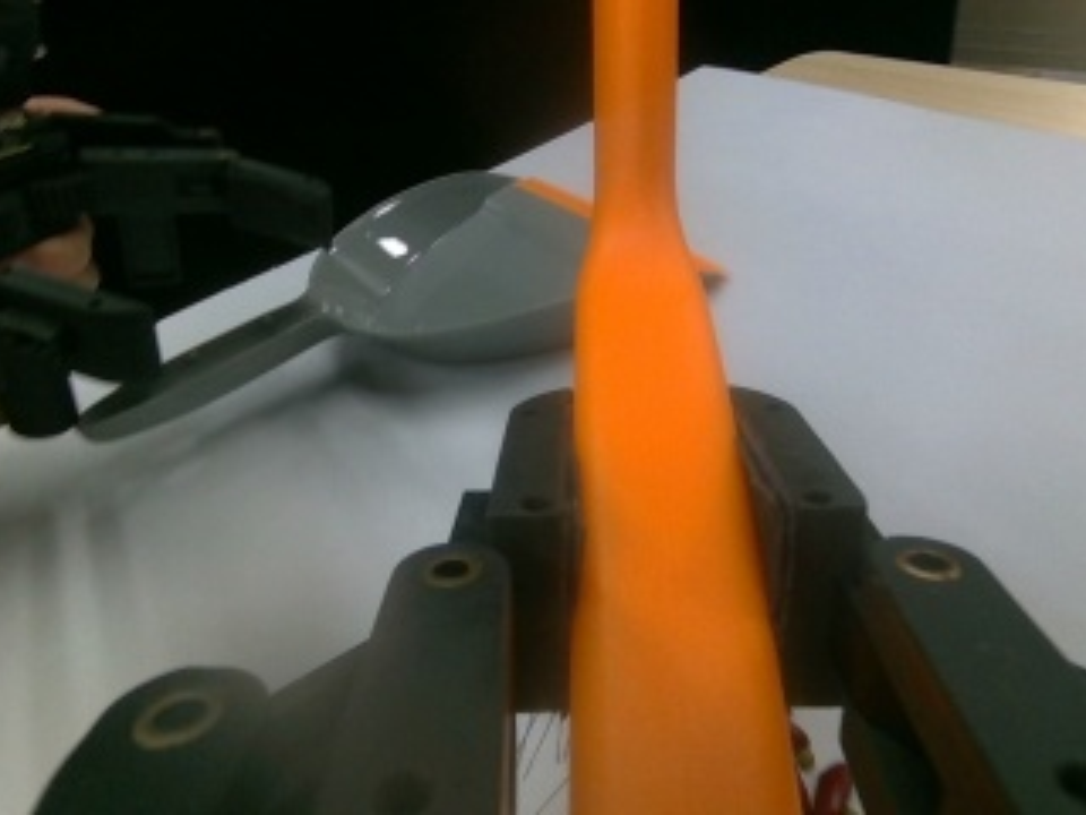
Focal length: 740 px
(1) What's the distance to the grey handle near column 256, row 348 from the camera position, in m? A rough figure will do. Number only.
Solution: 0.31
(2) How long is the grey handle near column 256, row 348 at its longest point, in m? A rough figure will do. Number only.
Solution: 0.11
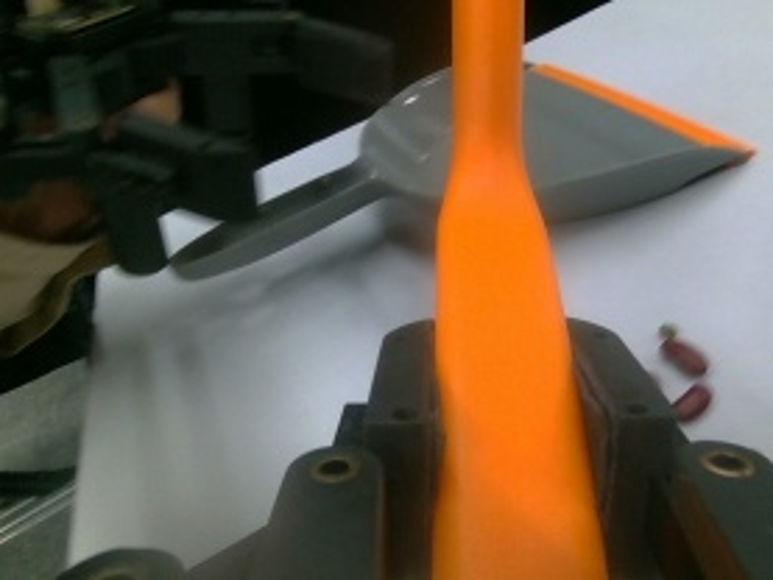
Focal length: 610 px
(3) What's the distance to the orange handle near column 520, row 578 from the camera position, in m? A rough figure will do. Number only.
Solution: 0.07
